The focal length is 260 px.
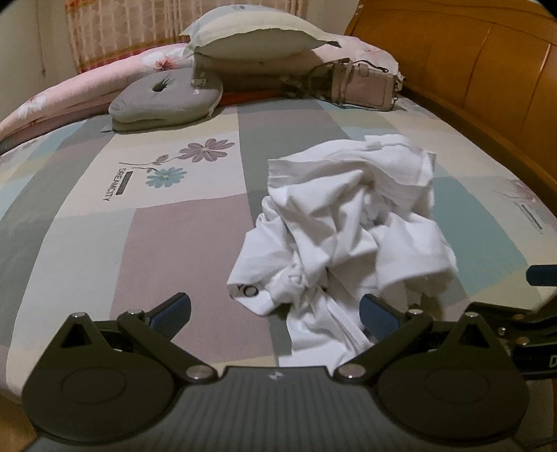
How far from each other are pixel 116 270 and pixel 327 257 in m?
0.241

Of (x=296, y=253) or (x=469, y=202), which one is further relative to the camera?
(x=469, y=202)

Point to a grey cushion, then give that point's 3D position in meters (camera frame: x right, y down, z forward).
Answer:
(163, 99), at (-0.284, -0.341, 0.548)

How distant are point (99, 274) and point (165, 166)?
0.247 meters

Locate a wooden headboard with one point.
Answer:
[487, 70]

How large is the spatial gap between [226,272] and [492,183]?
1.933ft

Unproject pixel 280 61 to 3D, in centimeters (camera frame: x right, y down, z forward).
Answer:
(1.2, -56.3, 71.1)

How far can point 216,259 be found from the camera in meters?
0.285

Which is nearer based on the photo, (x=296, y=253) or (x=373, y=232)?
(x=373, y=232)

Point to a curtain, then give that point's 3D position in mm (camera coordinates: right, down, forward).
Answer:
[139, 31], at (-1213, -1800, 1525)

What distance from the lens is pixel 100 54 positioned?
1.532 meters

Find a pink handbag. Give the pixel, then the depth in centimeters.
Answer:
(362,87), 68.6 centimeters

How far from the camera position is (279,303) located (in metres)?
0.236

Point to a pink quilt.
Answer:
(70, 93)

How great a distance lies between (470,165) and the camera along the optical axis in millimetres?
489

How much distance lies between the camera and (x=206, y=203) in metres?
0.355

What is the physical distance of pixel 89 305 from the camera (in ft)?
0.757

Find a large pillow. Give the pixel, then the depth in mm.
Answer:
[257, 38], 555 mm

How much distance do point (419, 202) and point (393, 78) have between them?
27.14 inches

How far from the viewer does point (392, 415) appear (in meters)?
0.042

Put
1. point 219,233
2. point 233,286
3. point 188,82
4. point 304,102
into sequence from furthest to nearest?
1. point 304,102
2. point 188,82
3. point 219,233
4. point 233,286

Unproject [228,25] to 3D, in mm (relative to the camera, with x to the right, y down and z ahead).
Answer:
(-126, -556, 516)

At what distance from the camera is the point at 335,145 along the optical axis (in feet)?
0.728
